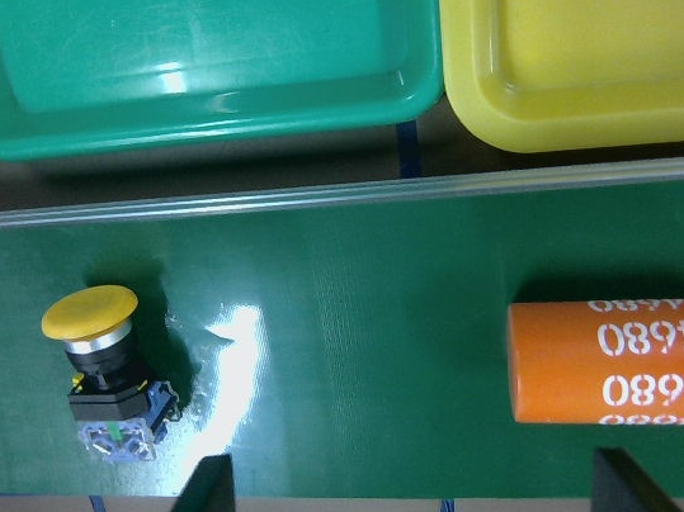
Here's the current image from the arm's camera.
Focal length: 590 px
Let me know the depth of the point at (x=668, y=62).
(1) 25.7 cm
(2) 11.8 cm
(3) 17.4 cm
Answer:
1
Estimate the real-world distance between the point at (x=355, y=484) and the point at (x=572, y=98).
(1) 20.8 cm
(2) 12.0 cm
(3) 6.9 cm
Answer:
1
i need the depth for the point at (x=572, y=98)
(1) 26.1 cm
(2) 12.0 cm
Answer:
1
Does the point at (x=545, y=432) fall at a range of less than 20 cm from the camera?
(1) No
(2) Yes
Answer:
1
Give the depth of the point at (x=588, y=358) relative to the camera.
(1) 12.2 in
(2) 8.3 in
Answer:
2
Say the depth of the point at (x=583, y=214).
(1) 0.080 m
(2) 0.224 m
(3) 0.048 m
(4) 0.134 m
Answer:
2
